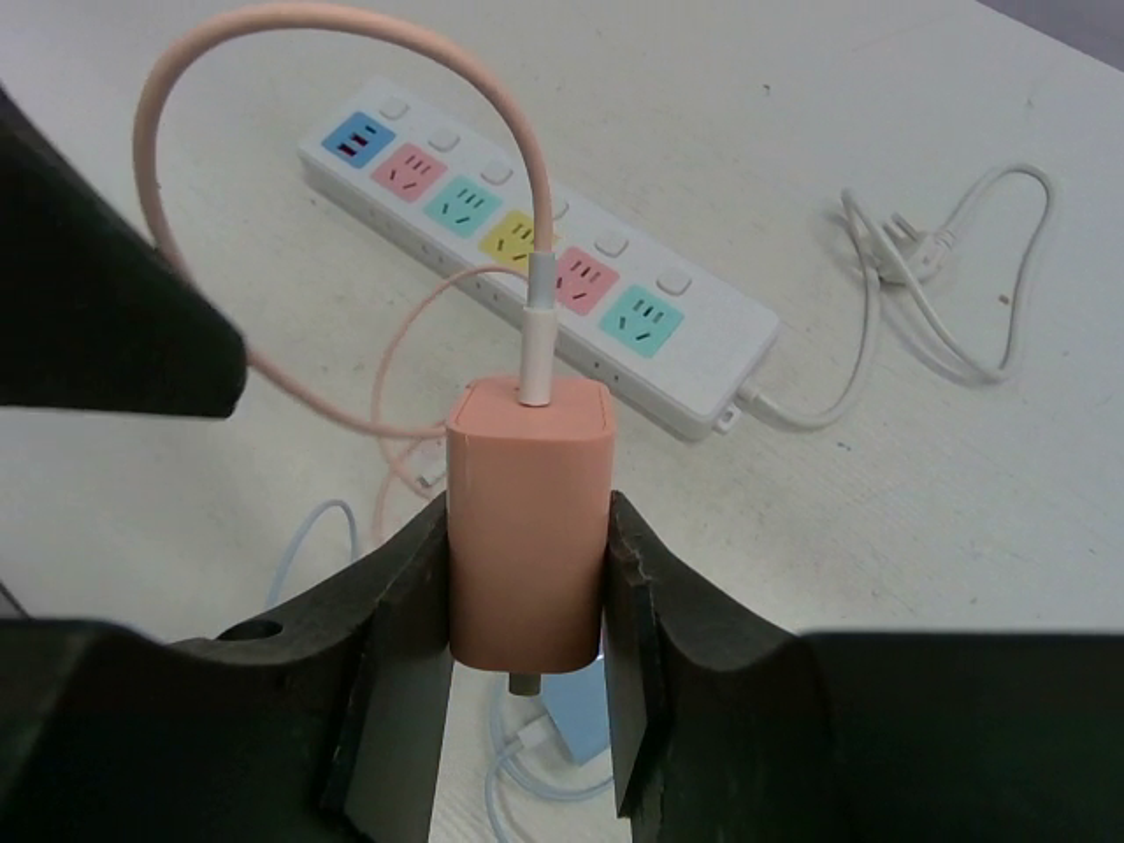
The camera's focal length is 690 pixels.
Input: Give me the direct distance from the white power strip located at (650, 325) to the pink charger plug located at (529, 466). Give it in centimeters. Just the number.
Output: 26.9
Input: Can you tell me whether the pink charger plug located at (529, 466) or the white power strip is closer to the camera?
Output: pink charger plug
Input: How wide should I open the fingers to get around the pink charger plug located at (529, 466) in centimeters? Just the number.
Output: 2.6
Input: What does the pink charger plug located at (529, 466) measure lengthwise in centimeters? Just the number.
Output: 4.5
